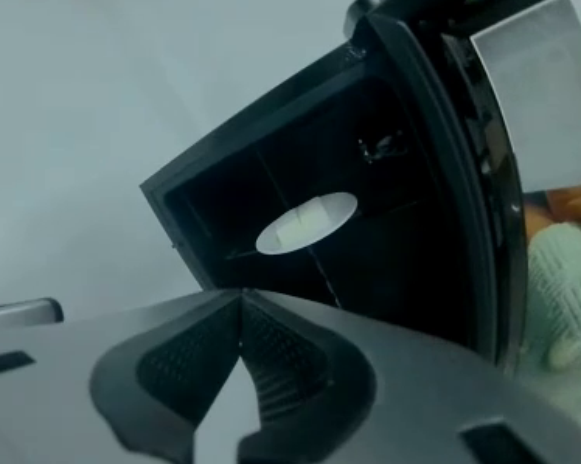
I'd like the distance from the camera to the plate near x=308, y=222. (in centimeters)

31.5 centimeters

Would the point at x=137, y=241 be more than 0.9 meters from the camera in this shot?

No

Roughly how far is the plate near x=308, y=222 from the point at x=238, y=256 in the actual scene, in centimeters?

14.8 centimeters

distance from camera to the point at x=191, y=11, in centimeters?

53.1 centimeters

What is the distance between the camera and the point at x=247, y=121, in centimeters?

22.3 centimeters

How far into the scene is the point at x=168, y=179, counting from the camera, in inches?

11.4 inches

